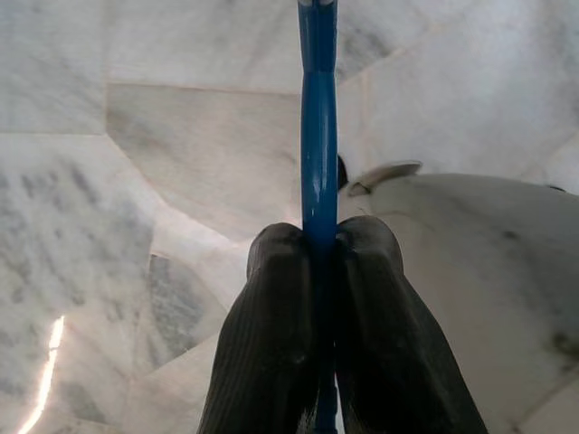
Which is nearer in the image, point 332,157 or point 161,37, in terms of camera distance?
point 332,157

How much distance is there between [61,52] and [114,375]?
0.568 meters

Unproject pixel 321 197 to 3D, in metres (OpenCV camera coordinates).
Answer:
(0.007, -0.004, 0.088)

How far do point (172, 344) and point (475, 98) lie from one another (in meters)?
0.664

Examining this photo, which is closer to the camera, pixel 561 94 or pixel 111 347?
pixel 561 94

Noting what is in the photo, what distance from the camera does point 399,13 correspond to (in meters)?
0.568

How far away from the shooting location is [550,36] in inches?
22.41

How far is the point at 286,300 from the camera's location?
64 mm

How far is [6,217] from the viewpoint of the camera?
629 millimetres

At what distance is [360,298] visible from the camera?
66 millimetres

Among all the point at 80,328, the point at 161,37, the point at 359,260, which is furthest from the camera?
the point at 80,328

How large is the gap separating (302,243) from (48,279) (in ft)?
2.372

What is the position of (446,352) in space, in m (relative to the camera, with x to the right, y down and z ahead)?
(0.025, 0.022, 0.061)

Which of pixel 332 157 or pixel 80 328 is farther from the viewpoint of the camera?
pixel 80 328

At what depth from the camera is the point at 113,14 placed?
57.4 cm

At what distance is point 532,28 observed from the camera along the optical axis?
56.8 cm

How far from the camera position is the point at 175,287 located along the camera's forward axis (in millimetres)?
649

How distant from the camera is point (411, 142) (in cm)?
59.5

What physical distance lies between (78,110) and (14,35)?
0.474ft

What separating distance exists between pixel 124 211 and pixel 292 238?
609 millimetres

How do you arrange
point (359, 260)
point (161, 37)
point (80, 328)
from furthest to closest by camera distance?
point (80, 328), point (161, 37), point (359, 260)

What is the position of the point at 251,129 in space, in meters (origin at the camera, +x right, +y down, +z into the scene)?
(-0.069, -0.141, 0.602)

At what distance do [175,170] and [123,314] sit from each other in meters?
0.279
